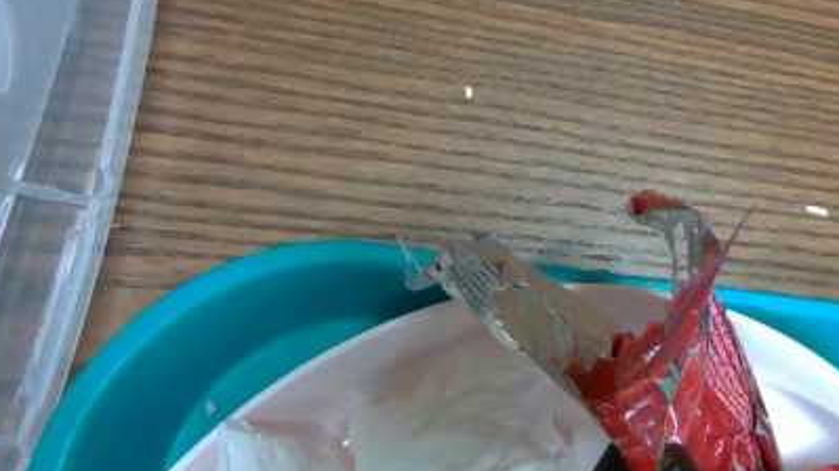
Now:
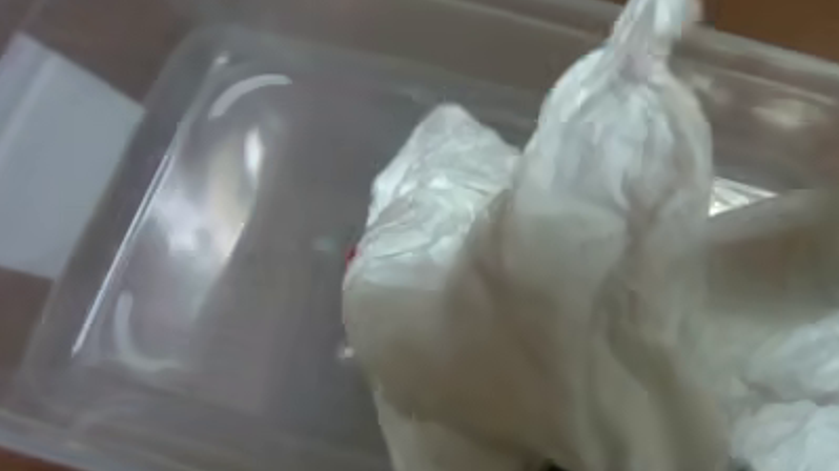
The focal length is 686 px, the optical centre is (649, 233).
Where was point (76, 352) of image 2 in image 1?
out of view
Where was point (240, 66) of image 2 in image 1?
out of view
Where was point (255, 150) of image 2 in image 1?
out of view
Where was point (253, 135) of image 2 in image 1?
out of view
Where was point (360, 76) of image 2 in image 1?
out of view
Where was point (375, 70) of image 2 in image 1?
out of view
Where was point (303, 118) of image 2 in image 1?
out of view
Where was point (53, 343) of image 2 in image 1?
out of view
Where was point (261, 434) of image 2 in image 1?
out of view
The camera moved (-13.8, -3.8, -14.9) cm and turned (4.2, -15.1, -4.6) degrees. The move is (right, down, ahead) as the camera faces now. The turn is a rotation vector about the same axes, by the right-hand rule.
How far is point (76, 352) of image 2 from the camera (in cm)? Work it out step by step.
In image 1: out of view, so can't triangulate
Depth by eye ≈ 29.1 cm
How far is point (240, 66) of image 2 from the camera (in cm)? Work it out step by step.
In image 1: out of view, so can't triangulate
Depth by eye ≈ 33.0 cm
